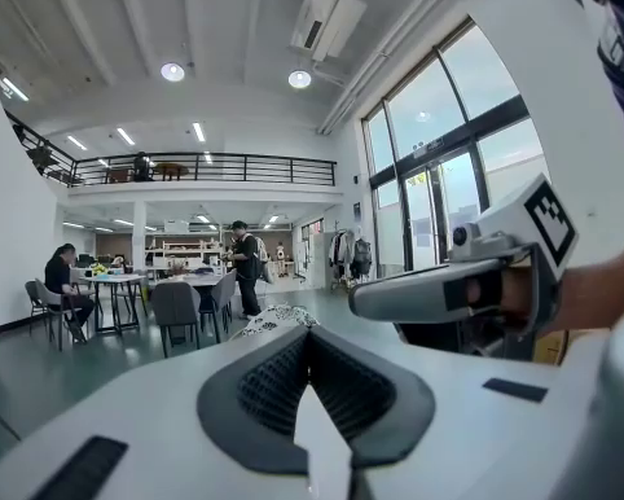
- Looking at this photo, what's the depth of point (376, 134), in centimetres? No need to be exact.
- Its depth is about 405 centimeters.
- How much more depth does point (329, 92) have than point (381, 61), in centimetres? No need to be exact.
- Point (329, 92) sits 167 centimeters further back.
- How far off is point (381, 61) from point (347, 251), in centimetres? No need to be exact.
- roughly 398 centimeters
- checking depth order, point (323, 318) or point (347, 251) nearer the camera?
- Closer: point (323, 318)
- How far does the camera sit from point (300, 84), in centimetres? No need to be exact.
- About 351 centimeters from the camera.
- Tell me the distance between point (323, 318) and point (300, 84). In centimetres, please. No need to be exact.
- ~480 centimeters
- Find the distance between point (473, 131) and the camera. In centimetres, please. No need to be exact.
- Looks like 200 centimeters.
